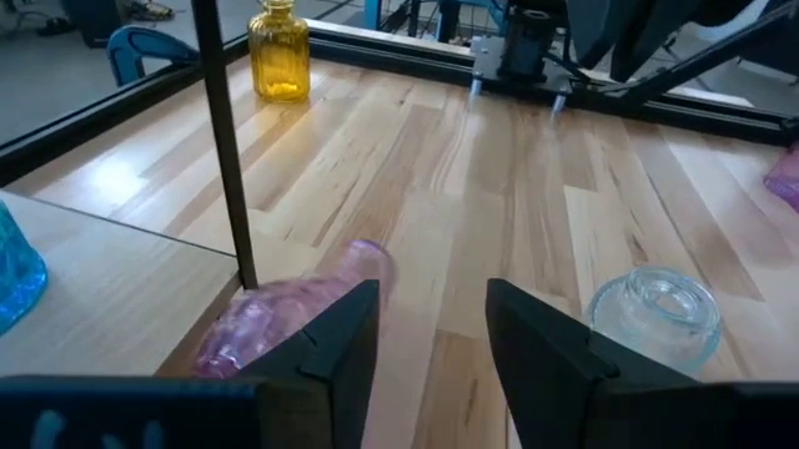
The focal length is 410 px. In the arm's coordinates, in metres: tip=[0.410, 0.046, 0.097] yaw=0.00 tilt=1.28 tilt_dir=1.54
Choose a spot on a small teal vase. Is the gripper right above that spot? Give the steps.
Small teal vase: pixel (23, 270)
Where the gripper would land: below the picture
Error right in the picture ≈ -0.161 m
Error up in the picture ≈ 0.043 m
Picture right, in the arm's axes = (cos(yaw), sin(yaw)) = (cos(0.00), sin(0.00)) = (1.000, 0.000)
Picture up, in the arm's axes = (-sin(yaw), cos(yaw)) = (0.000, 1.000)
Move = error right × picture right + error up × picture up = -0.161 × (1.000, 0.000) + 0.043 × (0.000, 1.000) = (-0.161, 0.043) m
Goal = tip + move = (0.410, 0.046) + (-0.161, 0.043) = (0.249, 0.089) m
Distance to move = √((-0.161)² + 0.043²) = 0.167 m
Lined up (within 0.02 m)? 0.167 ≥ 0.02, so no
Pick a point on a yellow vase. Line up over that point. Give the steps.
Yellow vase: pixel (276, 30)
Where the gripper would land: below the picture
Error right in the picture ≈ -0.139 m
Error up in the picture ≈ 0.370 m
Picture right, in the arm's axes = (cos(yaw), sin(yaw)) = (cos(0.00), sin(0.00)) = (1.000, 0.000)
Picture up, in the arm's axes = (-sin(yaw), cos(yaw)) = (0.000, 1.000)
Move = error right × picture right + error up × picture up = -0.139 × (1.000, 0.000) + 0.370 × (0.000, 1.000) = (-0.139, 0.370) m
Goal = tip + move = (0.410, 0.046) + (-0.139, 0.370) = (0.271, 0.416) m
Distance to move = √((-0.139)² + 0.370²) = 0.395 m
Lined up to begin with (within 0.02 m)? 0.395 ≥ 0.02, so no
